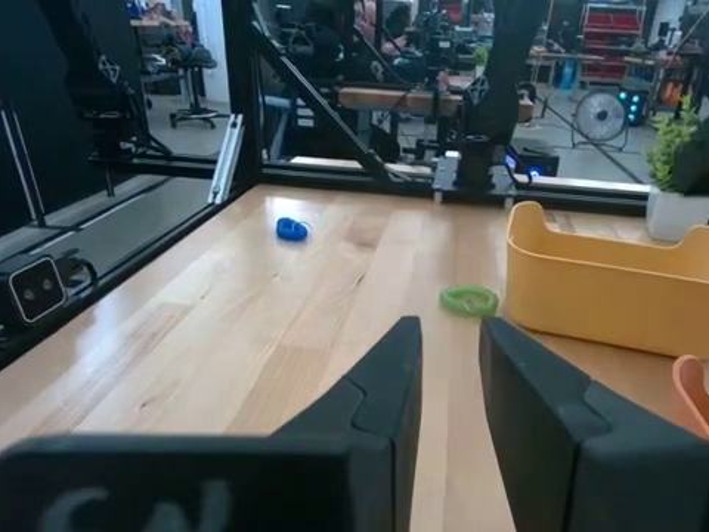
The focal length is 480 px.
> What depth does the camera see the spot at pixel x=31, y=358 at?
39.6 cm
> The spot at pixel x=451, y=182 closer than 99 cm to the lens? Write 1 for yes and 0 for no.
1
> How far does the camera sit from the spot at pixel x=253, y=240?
60.9 cm
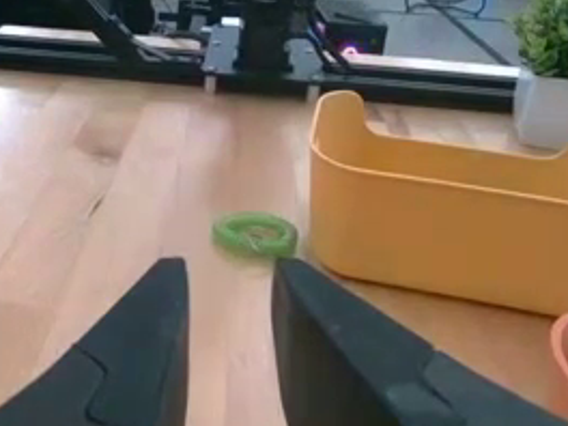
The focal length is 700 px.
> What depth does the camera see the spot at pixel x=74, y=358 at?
7.0 cm
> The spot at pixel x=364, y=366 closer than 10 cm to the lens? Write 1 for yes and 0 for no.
1
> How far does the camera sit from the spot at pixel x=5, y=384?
32.3 cm
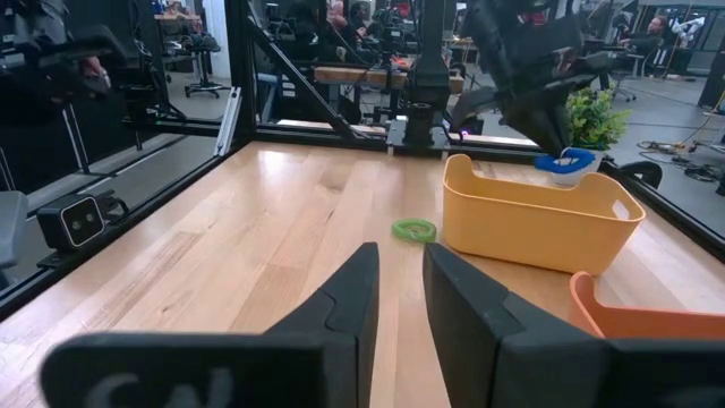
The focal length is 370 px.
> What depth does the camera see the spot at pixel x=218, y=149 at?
69.3 cm
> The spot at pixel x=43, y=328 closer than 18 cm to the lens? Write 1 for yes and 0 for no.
0
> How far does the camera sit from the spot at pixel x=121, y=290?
35.2 cm
